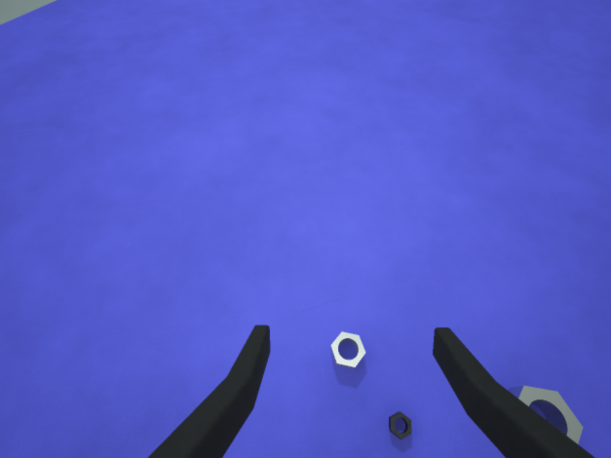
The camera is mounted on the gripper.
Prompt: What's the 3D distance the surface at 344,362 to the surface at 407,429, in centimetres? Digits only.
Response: 4.0

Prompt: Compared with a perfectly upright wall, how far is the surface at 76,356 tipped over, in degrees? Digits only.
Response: 90

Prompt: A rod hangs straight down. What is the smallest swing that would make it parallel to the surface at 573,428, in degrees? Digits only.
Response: 90

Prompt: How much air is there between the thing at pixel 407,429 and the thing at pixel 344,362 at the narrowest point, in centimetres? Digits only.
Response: 2.7

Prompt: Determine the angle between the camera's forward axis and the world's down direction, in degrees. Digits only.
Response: 32

